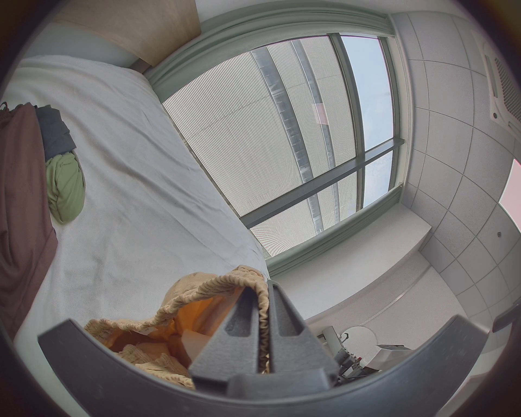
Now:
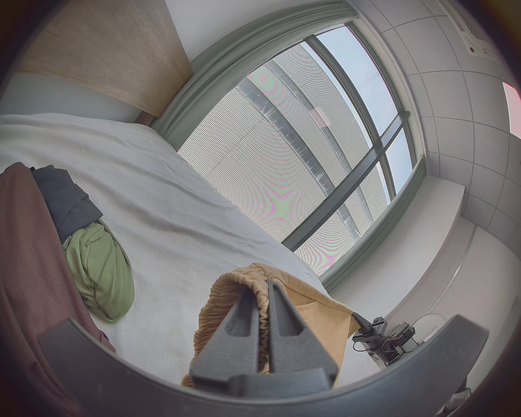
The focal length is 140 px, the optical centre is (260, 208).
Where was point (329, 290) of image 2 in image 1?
[272, 276]
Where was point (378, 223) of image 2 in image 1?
[336, 226]
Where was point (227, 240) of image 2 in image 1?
[176, 195]
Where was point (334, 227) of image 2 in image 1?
[296, 216]
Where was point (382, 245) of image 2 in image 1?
[335, 248]
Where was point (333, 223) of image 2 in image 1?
[297, 212]
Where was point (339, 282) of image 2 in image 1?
[283, 270]
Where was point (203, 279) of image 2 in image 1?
[138, 217]
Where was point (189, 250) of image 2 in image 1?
[135, 191]
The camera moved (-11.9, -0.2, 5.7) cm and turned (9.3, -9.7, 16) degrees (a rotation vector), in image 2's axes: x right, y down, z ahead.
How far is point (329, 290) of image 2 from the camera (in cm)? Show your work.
In image 1: (272, 276)
Lens distortion: too large to triangulate
Depth by eye ≈ 161.8 cm
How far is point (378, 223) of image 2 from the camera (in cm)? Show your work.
In image 1: (336, 226)
Lens distortion: too large to triangulate
Depth by eye ≈ 147.1 cm
